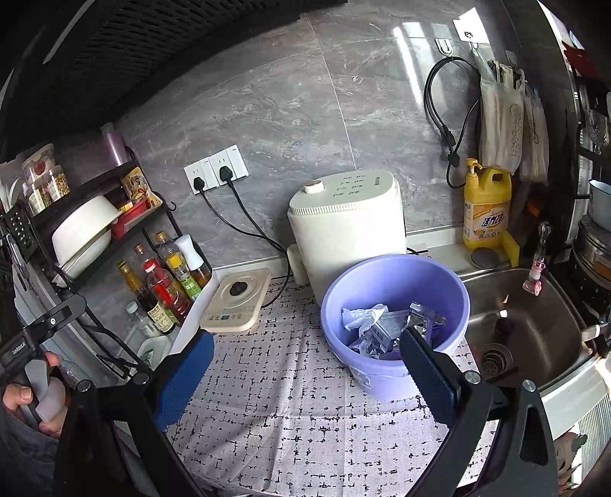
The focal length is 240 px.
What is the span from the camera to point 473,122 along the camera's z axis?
1.274 feet

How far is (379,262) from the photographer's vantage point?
35.5 centimetres

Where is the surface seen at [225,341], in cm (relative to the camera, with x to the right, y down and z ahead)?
(-19.8, 19.7, 53.3)

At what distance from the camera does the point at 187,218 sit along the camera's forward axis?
2.137ft

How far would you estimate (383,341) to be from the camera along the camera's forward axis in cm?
30.3

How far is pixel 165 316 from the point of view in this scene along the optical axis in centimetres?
59.9

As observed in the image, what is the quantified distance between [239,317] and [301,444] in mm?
342

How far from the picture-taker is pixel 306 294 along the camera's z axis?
59.7cm

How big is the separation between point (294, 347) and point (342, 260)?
0.213 meters

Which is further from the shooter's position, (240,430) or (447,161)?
(447,161)

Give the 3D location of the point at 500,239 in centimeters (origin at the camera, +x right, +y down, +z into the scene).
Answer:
(52.7, -6.1, 47.2)

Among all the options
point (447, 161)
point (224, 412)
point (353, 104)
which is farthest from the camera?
point (447, 161)

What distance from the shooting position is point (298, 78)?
0.408 m

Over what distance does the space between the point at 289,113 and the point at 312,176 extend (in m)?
0.167

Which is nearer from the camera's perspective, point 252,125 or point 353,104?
point 353,104

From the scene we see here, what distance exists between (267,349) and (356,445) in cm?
28.3

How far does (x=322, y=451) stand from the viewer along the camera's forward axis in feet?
0.895

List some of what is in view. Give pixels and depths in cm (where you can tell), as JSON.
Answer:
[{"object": "steel sink", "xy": [527, 325]}, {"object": "white air fryer", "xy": [344, 226], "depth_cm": 35.6}, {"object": "lilac plastic bin", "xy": [393, 283], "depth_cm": 36.5}, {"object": "foil wrapper", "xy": [426, 315], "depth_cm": 29.7}, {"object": "patterned cloth", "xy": [290, 386], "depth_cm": 39.0}]
